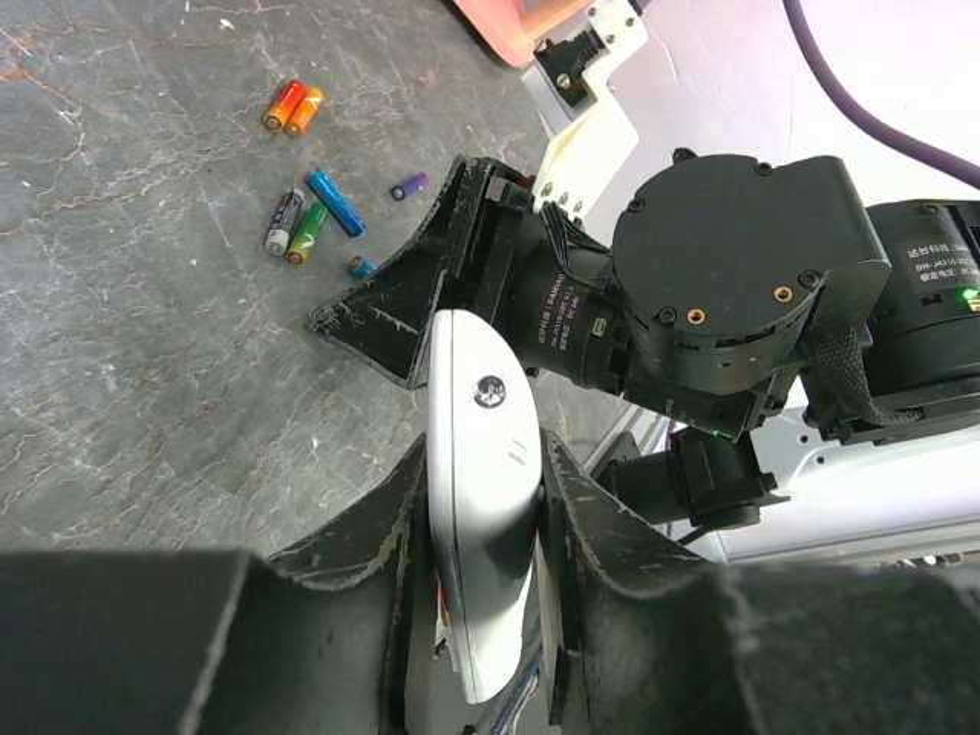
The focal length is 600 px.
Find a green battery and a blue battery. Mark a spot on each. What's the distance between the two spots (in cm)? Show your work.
Green battery: pixel (303, 238), depth ~ 30.9 cm
Blue battery: pixel (317, 179), depth ~ 33.6 cm
Gap across the image ~ 3.9 cm
Depth gap = 33.6 - 30.9 = 2.7 cm
Distance = sqrt(gap across the image**2 + depth gap**2) = sqrt(3.9**2 + 2.7**2) = 4.7 cm
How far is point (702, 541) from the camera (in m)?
0.708
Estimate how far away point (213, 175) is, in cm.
28.3
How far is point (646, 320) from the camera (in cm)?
16.6
